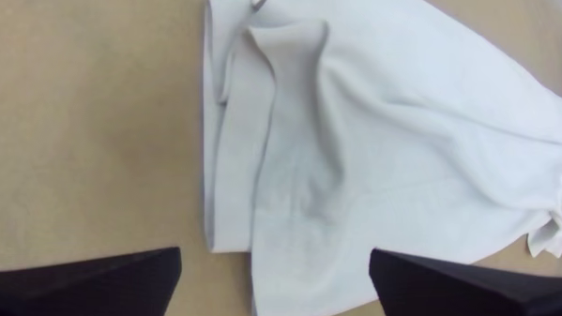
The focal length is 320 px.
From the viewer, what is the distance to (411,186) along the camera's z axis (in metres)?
0.244

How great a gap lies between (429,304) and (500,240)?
0.283 metres

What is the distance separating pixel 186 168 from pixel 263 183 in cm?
4.7

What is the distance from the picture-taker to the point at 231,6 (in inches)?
7.23

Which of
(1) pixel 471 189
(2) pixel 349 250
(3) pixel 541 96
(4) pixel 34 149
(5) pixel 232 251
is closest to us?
(4) pixel 34 149

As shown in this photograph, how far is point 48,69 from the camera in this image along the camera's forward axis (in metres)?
0.145

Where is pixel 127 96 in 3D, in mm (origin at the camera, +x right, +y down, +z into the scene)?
(-86, -36, 165)

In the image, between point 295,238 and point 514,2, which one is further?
point 514,2

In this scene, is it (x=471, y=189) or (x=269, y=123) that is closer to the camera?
(x=269, y=123)

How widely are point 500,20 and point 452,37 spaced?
0.147 meters

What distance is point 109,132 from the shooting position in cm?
16.1

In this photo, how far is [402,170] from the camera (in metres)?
0.240

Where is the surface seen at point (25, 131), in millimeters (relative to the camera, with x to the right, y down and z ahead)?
(-144, -17, 141)

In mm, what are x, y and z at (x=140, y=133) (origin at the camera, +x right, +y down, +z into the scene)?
(-78, -14, 168)

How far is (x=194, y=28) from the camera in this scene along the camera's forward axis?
179mm

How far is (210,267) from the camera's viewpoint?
18.4 cm

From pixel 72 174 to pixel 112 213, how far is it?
0.032 meters

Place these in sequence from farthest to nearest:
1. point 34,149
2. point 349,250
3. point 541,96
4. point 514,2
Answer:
point 514,2 > point 541,96 > point 349,250 > point 34,149

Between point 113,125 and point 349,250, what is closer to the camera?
point 113,125

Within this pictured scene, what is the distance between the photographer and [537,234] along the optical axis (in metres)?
0.342

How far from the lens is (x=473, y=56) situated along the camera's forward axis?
272 mm

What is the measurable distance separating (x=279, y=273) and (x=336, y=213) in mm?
56

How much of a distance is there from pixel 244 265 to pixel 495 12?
1.340 ft
